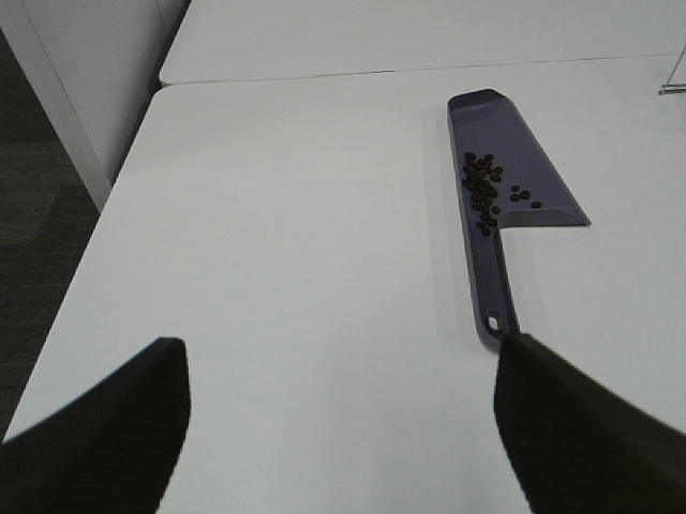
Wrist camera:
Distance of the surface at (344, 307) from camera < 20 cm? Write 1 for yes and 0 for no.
0
